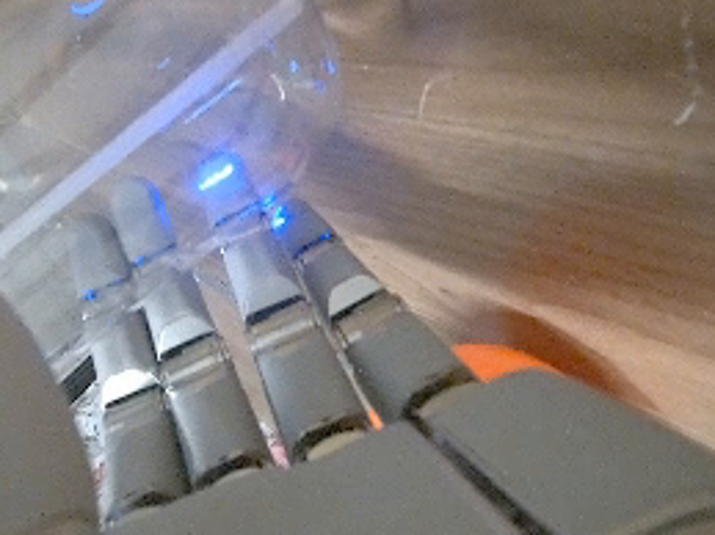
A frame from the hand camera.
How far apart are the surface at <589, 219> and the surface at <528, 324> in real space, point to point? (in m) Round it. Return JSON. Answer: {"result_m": 0.05}
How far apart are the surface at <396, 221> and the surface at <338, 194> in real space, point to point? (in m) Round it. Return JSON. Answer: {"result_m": 0.03}
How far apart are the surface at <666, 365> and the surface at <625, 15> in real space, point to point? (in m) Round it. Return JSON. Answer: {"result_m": 0.08}
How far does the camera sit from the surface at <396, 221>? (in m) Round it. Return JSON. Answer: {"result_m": 0.21}
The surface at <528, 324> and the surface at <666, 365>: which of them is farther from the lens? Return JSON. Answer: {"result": "surface at <528, 324>"}
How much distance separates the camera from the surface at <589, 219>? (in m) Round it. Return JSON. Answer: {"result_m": 0.15}
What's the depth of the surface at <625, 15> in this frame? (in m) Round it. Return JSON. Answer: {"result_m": 0.12}
